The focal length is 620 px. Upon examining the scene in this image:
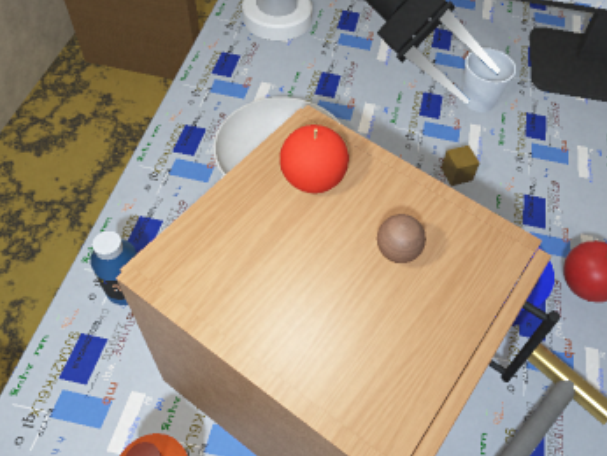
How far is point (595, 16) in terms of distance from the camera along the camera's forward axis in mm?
978

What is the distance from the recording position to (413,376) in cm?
48.7

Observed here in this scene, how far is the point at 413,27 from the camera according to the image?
34.77 inches

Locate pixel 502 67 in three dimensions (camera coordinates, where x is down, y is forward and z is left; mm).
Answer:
(-261, 959, -324)

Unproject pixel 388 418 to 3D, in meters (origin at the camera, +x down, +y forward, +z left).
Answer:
(0.143, 0.469, -0.065)

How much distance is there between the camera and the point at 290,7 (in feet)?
3.414

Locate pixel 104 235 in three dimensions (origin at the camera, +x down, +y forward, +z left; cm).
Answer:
(0.7, 71.6, 22.1)

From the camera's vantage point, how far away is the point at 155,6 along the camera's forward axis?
6.270ft

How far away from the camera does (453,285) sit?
1.742 ft

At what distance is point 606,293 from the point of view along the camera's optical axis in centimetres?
74.6

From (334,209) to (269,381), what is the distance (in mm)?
170

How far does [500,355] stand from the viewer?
2.470 feet

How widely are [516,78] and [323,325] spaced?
28.09 inches

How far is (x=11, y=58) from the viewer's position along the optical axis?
1.977 metres
